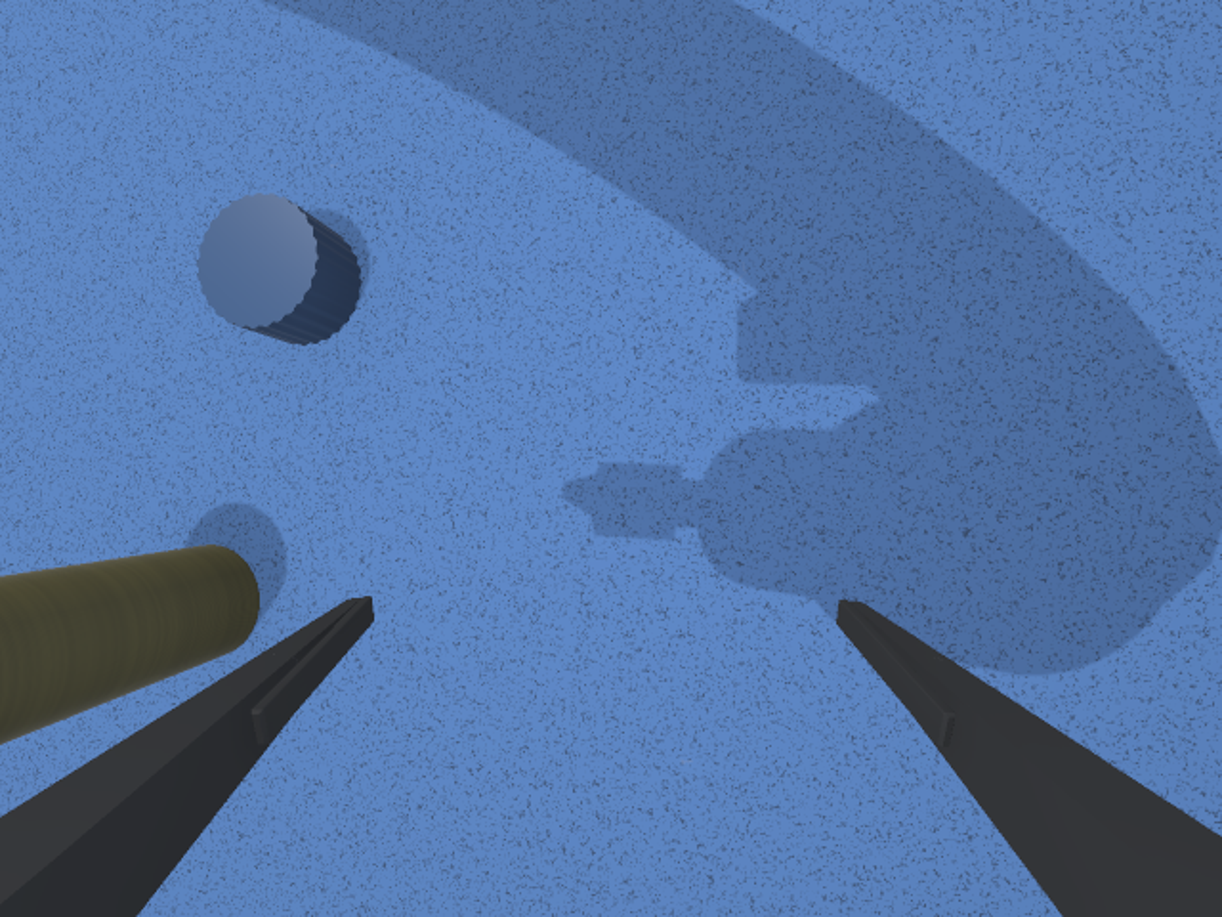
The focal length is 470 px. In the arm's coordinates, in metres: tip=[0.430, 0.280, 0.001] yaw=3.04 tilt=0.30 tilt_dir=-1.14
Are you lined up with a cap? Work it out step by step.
Cap: at (277, 270)
Where the gripper would land: (640, 546)
Error right in the image ≈ -0.132 m
Error up in the image ≈ 0.100 m
Image right, in the arm's axes = (cos(yaw), sin(yaw)) = (cos(3.04), sin(3.04)) = (-0.995, 0.101)
Image up, in the arm's axes = (-sin(yaw), cos(yaw)) = (-0.101, -0.995)
Move = error right · image right + error up · image up = -0.132 · (-0.995, 0.101) + 0.100 · (-0.101, -0.995) = (0.121, -0.113) m
Goal = tip + move = (0.430, 0.280) + (0.121, -0.113) = (0.551, 0.167) m
Distance to move = √(0.121² + (-0.113)²) = 0.166 m
Lined up (within 0.02 m)? 0.166 ≥ 0.02, so no
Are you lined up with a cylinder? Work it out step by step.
Cylinder: at (115, 629)
Where the gripper would land: (640, 546)
Error right in the image ≈ -0.158 m
Error up in the image ≈ -0.023 m
Image right, in the arm's axes = (cos(yaw), sin(yaw)) = (cos(3.04), sin(3.04)) = (-0.995, 0.101)
Image up, in the arm's axes = (-sin(yaw), cos(yaw)) = (-0.101, -0.995)
Move = error right · image right + error up · image up = -0.158 · (-0.995, 0.101) + (-0.023) · (-0.101, -0.995) = (0.160, 0.007) m
Goal = tip + move = (0.430, 0.280) + (0.160, 0.007) = (0.590, 0.287) m
Distance to move = √(0.160² + 0.007²) = 0.160 m
Lined up (within 0.02 m)? 0.160 ≥ 0.02, so no
